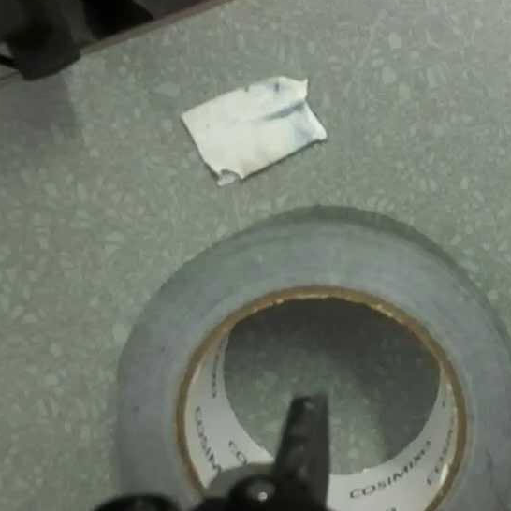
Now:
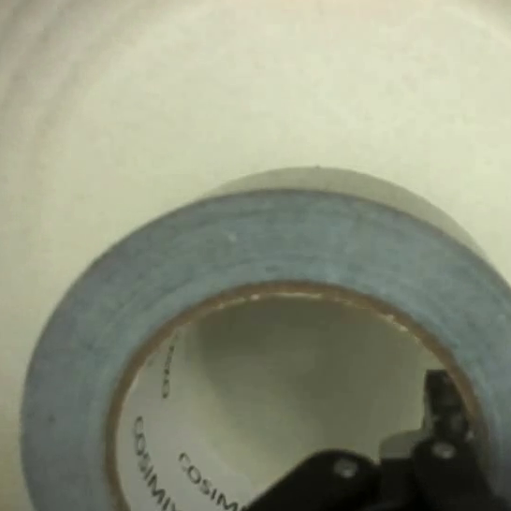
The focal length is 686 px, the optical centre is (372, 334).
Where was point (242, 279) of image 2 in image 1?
moved
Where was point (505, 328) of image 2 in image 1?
moved
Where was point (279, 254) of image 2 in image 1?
moved
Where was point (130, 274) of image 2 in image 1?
moved
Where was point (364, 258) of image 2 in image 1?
moved
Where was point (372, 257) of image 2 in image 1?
moved
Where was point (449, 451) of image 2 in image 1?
on the gripper
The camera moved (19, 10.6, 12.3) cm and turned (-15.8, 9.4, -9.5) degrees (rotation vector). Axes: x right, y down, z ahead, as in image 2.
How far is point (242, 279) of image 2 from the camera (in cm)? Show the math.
Match in image 1: it moved, so can't triangulate
Depth by eye ~ 13.3 cm
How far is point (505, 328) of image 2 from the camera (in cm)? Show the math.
Match in image 1: it moved, so can't triangulate
Depth by eye ~ 13.9 cm
